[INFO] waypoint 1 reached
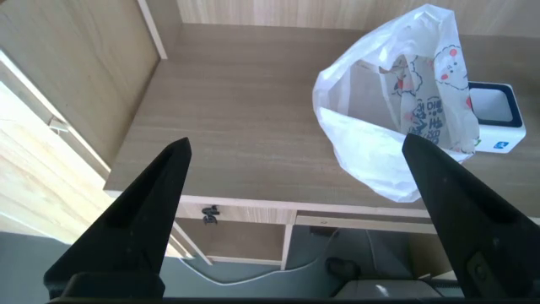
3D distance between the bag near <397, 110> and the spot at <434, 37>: 140 mm
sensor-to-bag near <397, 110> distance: 545 mm
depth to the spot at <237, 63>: 625 mm
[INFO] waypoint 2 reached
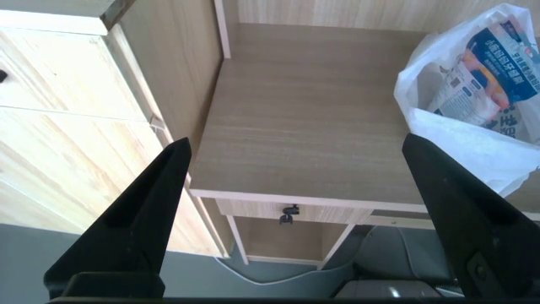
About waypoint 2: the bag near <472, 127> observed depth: 386 mm
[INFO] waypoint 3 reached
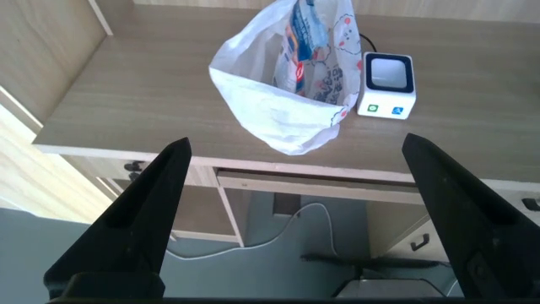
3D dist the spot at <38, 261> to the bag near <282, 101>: 1296 mm
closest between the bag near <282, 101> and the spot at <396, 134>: The bag near <282, 101>
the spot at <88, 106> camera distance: 553 mm
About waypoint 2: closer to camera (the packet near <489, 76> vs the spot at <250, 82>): The packet near <489, 76>
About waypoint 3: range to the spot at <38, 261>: 1125 mm
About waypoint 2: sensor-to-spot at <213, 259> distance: 1095 mm
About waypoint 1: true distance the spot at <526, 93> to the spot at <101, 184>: 895 mm
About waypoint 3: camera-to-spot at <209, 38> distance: 679 mm
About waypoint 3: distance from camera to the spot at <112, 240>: 78 mm
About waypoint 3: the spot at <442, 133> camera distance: 523 mm
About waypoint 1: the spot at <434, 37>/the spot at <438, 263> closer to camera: The spot at <434, 37>
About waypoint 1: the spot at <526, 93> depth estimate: 591 mm
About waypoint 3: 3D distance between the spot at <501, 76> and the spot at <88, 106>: 883 mm
